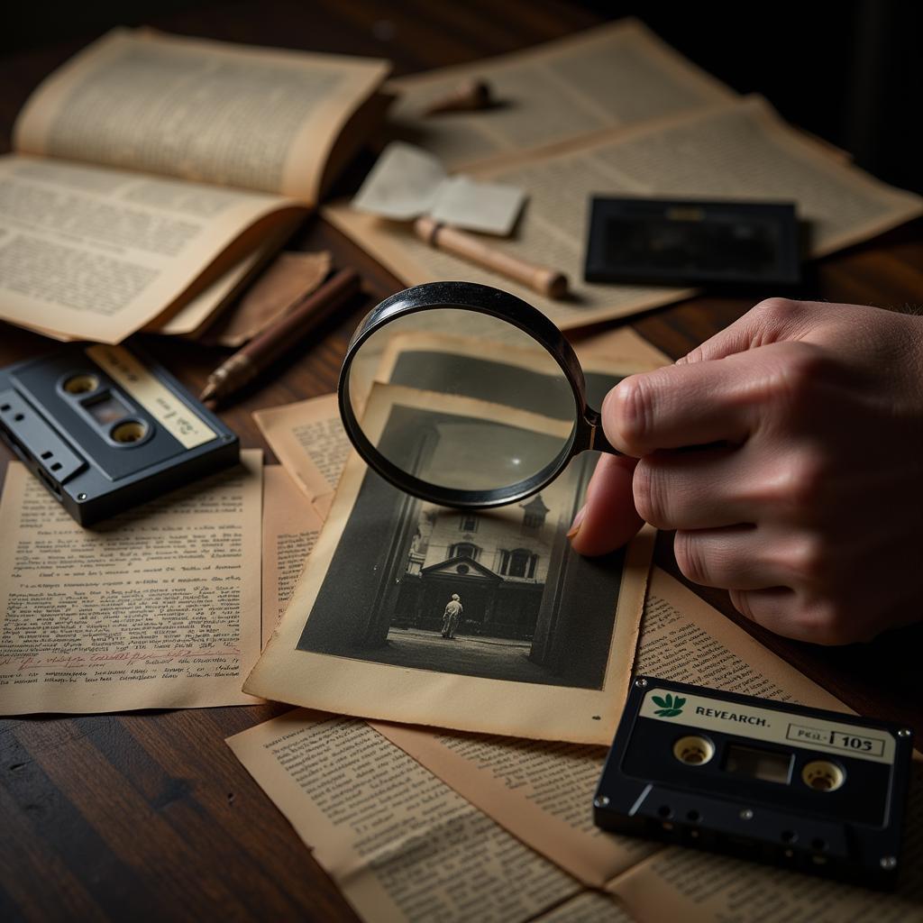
**the depth at the black cassette tape at <760, 781>, in meters?**
0.507 meters

**Where along the depth axis is the pen at <279, 336>, counting from the camera, in meters?**
0.689 meters

**Figure out whether the yellowed paper at <647, 168> or the magnifying glass is nearer the camera.**
the magnifying glass

**If I'm looking through this camera, how far away is the spot at <881, 373>, in meters?**
0.534 meters

**What's the camera's distance to the spot at <152, 226>, in meters?**
0.749 meters

**What is the depth value of the spot at <898, 525>, in meters?**
0.527 meters

**Using depth, how far is the pen at <279, 336> from the yellowed paper at <647, 168>, in meters?**
0.224 meters

**depth of the spot at <651, 609>
Use meters.**
0.571 meters

